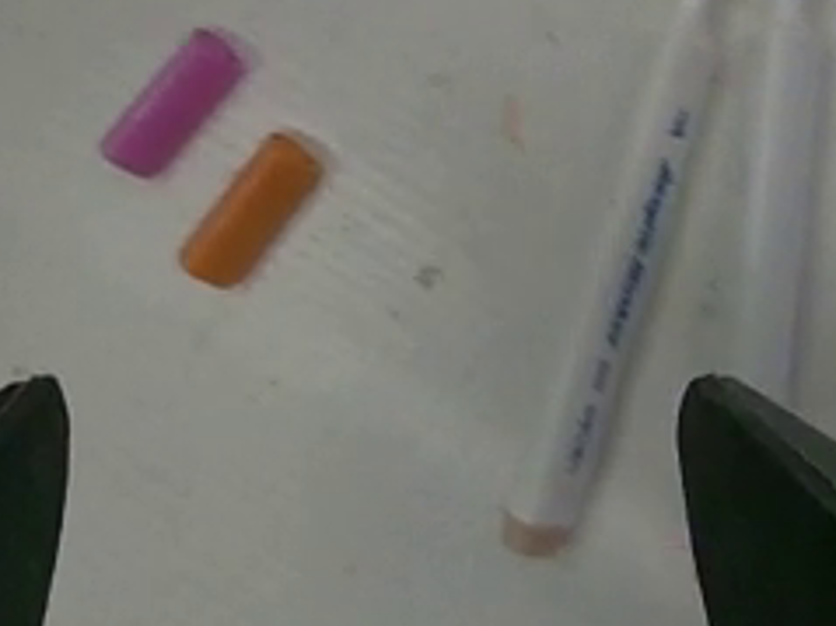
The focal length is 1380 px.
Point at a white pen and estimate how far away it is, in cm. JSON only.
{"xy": [624, 278], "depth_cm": 23.2}
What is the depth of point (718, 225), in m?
0.233
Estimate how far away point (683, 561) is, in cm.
23.7
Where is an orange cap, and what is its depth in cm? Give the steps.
Location: (274, 183)
Opposite edges: (201, 278), (303, 145)
Size in pixels = √((303 - 201)² + (278 - 145)²) = 168 px
Actual size ≈ 3.2 cm
Distance = focal length · actual size / size in pixels = 1380 · 3.2 / 168 = 26.3 cm
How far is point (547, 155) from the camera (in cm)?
24.5
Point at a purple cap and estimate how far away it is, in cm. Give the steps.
Location: (197, 78)
Opposite edges: (124, 165), (230, 39)
Size in pixels = √((230 - 124)² + (165 - 39)²) = 165 px
Actual size ≈ 3.2 cm
Distance = focal length · actual size / size in pixels = 1380 · 3.2 / 165 = 26.8 cm
